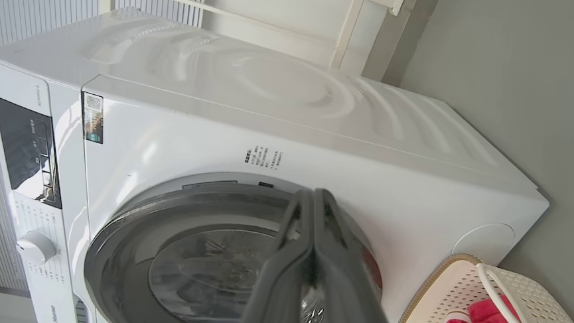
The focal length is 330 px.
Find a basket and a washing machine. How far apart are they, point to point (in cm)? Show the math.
Basket: at (460, 284), depth ~ 57.2 cm
Washing machine: at (168, 127), depth ~ 42.0 cm
Offset across the image ~ 52.1 cm
Depth offset = 57.2 - 42.0 = 15.2 cm
Total distance = sqrt(offset across the image**2 + depth offset**2) = sqrt(52.1**2 + 15.2**2) = 54.3 cm
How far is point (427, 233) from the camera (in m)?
0.535
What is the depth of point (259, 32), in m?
1.376
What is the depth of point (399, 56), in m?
1.196
